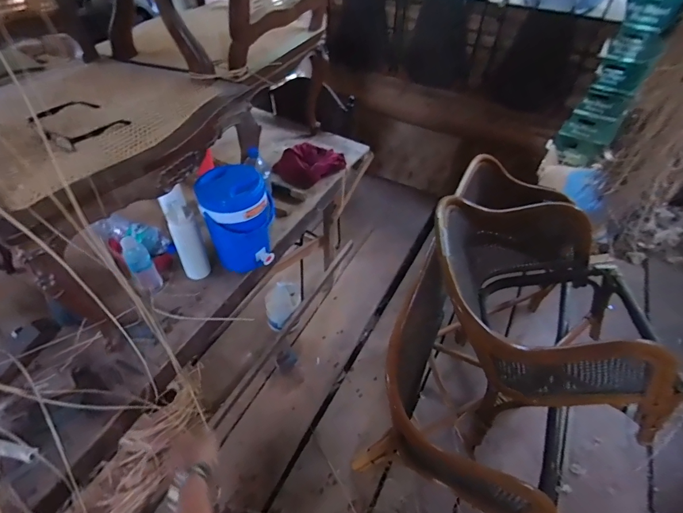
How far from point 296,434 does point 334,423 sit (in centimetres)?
16.9

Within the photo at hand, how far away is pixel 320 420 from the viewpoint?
1.430 metres

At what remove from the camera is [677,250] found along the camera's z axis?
6.883 ft

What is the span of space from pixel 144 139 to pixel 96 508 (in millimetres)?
1139

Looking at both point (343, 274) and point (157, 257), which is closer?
point (157, 257)

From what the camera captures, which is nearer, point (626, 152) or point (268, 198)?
point (268, 198)

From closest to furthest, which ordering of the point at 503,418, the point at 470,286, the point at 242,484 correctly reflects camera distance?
the point at 470,286 < the point at 242,484 < the point at 503,418

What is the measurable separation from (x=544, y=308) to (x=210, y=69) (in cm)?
158.8

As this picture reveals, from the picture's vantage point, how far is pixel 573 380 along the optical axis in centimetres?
91.7

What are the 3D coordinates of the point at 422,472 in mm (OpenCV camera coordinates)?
(221, 586, 1023)

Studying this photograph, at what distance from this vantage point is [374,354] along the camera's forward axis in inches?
60.85

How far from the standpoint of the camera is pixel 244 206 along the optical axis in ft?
2.987

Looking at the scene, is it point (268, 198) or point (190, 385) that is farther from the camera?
point (190, 385)

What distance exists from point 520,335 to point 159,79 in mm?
1742

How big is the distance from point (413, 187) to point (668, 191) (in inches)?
52.58

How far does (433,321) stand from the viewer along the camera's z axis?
1.342 m

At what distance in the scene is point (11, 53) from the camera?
1.011 m

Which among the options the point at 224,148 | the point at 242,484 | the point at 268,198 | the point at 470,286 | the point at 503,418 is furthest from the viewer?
the point at 224,148

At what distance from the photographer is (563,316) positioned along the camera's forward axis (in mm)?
1397

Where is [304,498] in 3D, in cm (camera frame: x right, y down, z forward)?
(-12.5, 81.8, 127.2)

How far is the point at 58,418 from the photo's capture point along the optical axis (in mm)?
740

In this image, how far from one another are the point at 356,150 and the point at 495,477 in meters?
1.149

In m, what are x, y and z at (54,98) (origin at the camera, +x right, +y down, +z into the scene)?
(-0.619, -0.340, 0.812)
